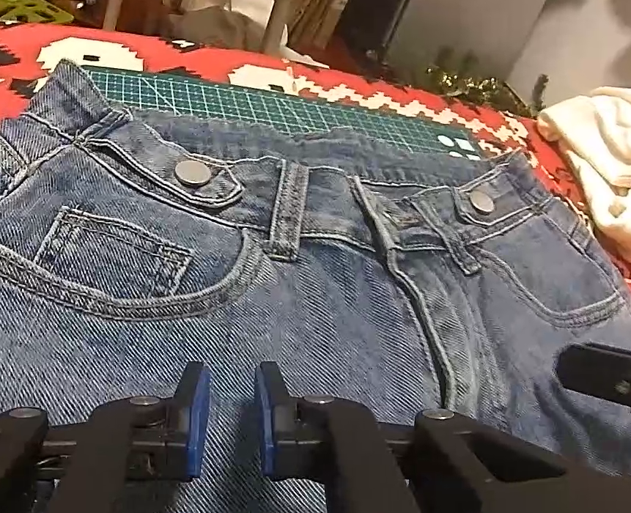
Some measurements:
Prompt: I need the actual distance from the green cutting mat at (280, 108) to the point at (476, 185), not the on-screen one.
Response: 13.3 centimetres

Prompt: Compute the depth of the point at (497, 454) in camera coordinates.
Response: 8.4 centimetres

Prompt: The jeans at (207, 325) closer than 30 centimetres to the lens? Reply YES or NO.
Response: YES

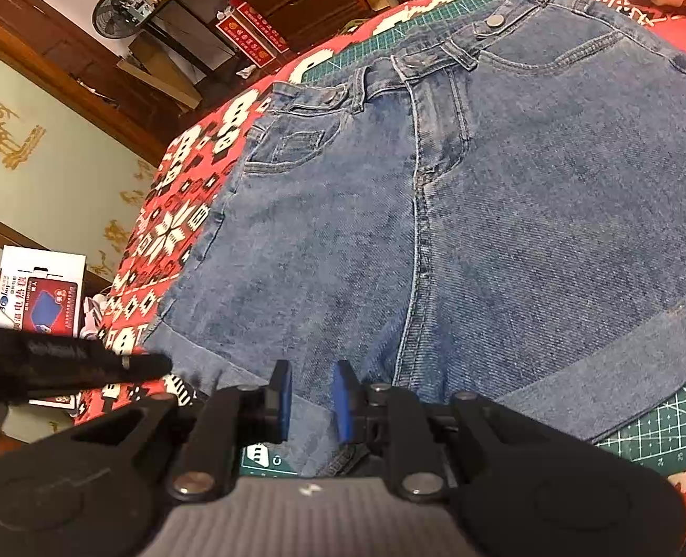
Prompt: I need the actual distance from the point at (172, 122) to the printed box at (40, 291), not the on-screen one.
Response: 170.5 centimetres

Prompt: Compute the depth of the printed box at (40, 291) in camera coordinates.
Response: 99.2 centimetres

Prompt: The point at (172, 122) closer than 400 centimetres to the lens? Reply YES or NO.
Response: YES

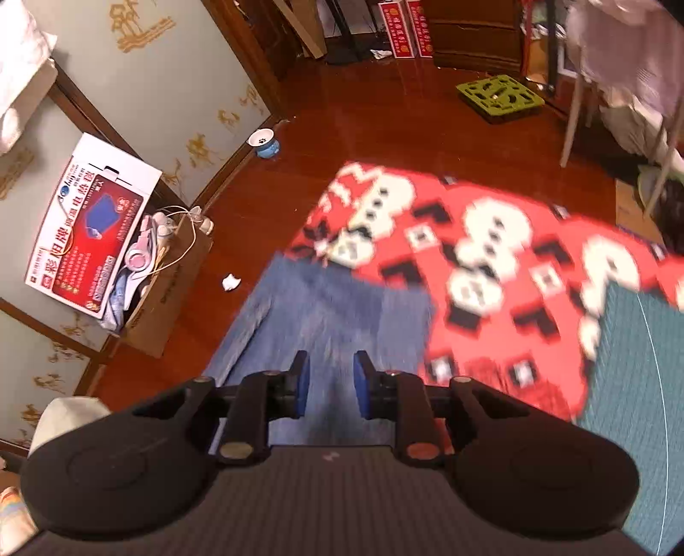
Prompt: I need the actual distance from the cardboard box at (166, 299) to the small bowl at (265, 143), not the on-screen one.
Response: 77.3 centimetres

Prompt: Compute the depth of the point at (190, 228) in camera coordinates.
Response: 105.1 centimetres

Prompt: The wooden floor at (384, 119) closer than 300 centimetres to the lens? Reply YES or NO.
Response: YES

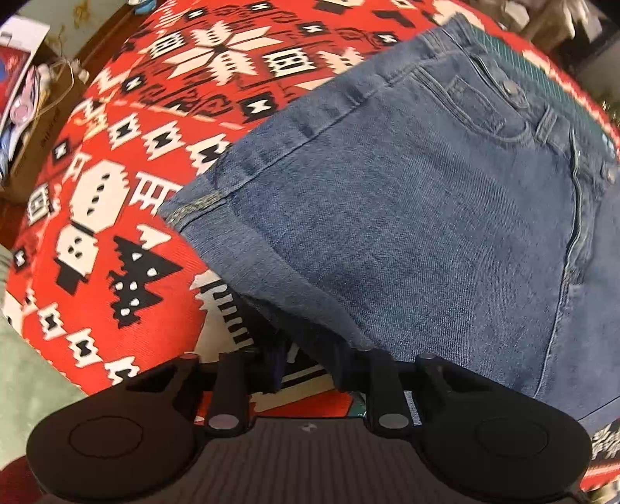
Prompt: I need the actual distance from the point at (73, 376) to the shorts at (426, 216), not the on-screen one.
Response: 27.8 centimetres

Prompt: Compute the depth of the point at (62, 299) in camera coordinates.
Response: 15.9 centimetres

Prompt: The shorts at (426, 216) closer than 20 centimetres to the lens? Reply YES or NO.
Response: YES

